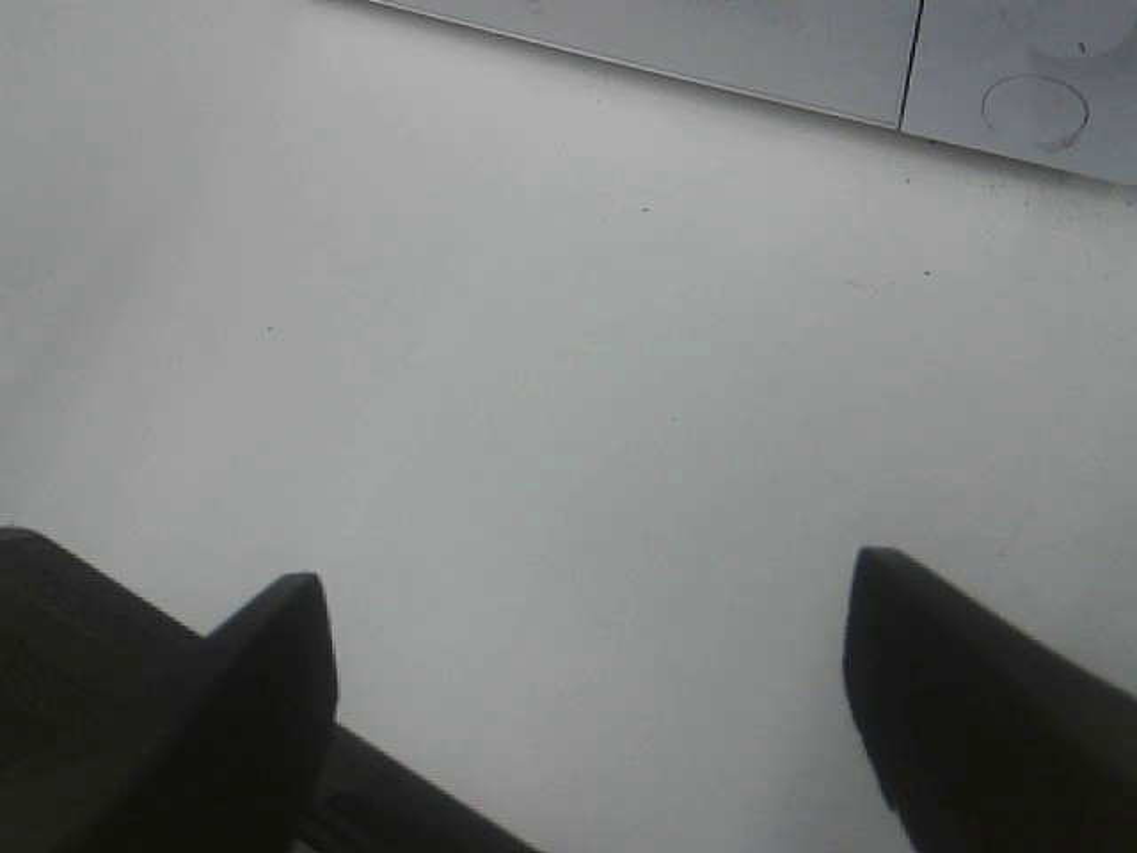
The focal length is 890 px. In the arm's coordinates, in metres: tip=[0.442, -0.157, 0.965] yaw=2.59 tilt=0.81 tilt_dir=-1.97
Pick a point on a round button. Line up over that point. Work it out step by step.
Round button: pixel (1036, 111)
Going straight down, the gripper lands at: (651, 739)
Offset right in the picture ≈ 0.149 m
Offset up in the picture ≈ 0.203 m
Picture right, in the arm's axes = (cos(yaw), sin(yaw)) = (cos(2.59), sin(2.59)) = (-0.852, 0.524)
Picture up, in the arm's axes = (-sin(yaw), cos(yaw)) = (-0.524, -0.852)
Move = offset right · picture right + offset up · picture up = 0.149 · (-0.852, 0.524) + 0.203 · (-0.524, -0.852) = (-0.233, -0.095) m
Goal = tip + move = (0.442, -0.157) + (-0.233, -0.095) = (0.209, -0.252) m
Length of the move = √((-0.233)² + (-0.095)²) = 0.252 m
Already lined up (within 0.02 m)? 0.252 ≥ 0.02, so no
